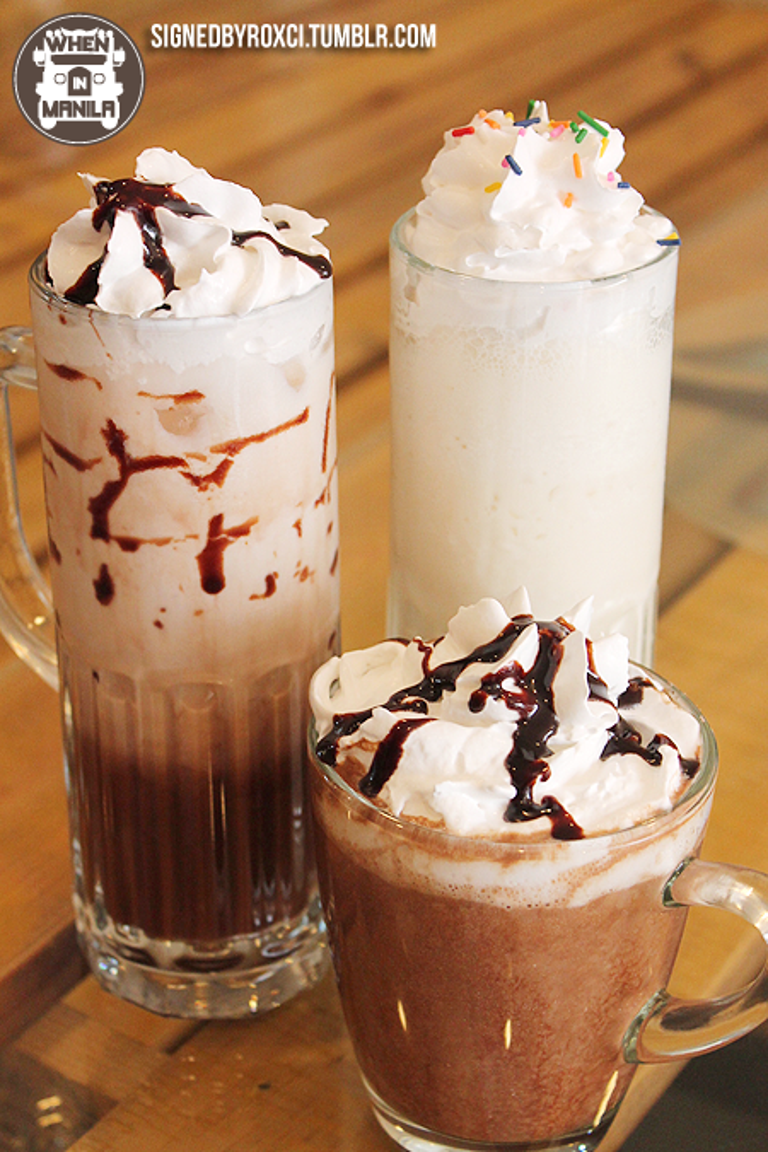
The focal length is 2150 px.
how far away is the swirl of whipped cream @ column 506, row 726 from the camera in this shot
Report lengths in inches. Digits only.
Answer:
18.4
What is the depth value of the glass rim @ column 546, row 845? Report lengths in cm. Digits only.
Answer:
45.0
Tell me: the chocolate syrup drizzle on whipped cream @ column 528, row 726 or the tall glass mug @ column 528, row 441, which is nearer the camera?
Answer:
chocolate syrup drizzle on whipped cream
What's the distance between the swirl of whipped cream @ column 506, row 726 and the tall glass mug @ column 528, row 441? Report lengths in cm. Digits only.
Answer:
10.2
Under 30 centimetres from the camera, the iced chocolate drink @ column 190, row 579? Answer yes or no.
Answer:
No.
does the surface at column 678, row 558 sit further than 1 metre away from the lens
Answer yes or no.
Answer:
No.
